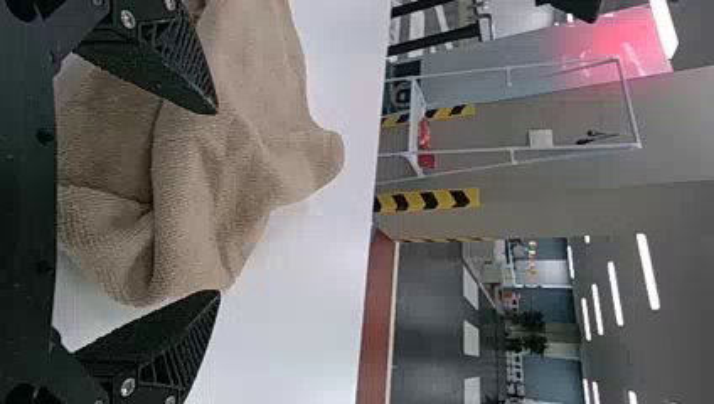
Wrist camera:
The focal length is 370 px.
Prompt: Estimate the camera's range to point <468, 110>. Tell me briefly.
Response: About 8.0 feet from the camera.

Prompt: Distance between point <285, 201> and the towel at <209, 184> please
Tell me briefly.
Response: They're about 0.2 feet apart.

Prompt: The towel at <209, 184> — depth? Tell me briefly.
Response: About 0.8 feet from the camera.

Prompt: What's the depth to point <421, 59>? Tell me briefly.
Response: I'd estimate 9.0 feet.

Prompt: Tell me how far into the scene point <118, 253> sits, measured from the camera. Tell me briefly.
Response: Roughly 0.7 feet.

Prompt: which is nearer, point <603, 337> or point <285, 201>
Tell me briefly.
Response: Point <285, 201>.

